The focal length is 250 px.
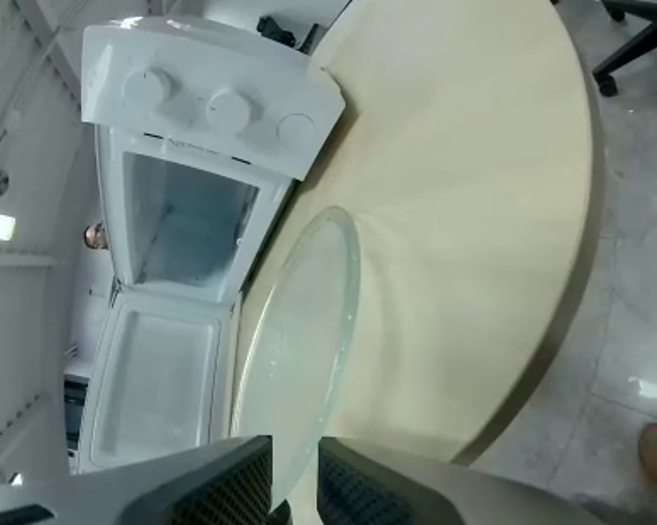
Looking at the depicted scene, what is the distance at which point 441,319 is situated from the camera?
0.117 m

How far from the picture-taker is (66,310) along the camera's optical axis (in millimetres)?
2284

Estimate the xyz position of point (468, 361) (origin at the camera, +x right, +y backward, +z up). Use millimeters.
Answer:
(61, -98, -40)

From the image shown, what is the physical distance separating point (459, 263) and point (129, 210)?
1.306ft

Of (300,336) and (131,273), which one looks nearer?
(300,336)

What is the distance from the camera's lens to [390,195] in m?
0.180

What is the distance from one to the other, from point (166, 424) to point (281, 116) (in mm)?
472

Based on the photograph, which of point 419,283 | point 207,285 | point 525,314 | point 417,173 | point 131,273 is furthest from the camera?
point 207,285

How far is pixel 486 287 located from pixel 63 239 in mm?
4028

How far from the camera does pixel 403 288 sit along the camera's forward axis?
0.477 ft

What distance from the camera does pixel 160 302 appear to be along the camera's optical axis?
0.424 metres

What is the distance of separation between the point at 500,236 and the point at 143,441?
507 millimetres

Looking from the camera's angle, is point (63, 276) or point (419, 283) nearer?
point (419, 283)

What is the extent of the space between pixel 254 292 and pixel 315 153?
27.9 cm

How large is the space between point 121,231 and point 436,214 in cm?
40.8

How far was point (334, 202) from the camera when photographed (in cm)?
25.5

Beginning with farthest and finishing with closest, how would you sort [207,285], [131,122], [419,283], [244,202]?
[244,202], [207,285], [131,122], [419,283]

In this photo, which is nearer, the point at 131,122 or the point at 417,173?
the point at 417,173

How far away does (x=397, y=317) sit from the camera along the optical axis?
5.67 inches

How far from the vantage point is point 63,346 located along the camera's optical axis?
221.6 centimetres

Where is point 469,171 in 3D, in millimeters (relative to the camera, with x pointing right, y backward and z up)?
(71, -122, 47)

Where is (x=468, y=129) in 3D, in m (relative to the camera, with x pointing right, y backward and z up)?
(0.075, -0.127, 0.072)

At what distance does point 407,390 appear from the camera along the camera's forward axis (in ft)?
0.399
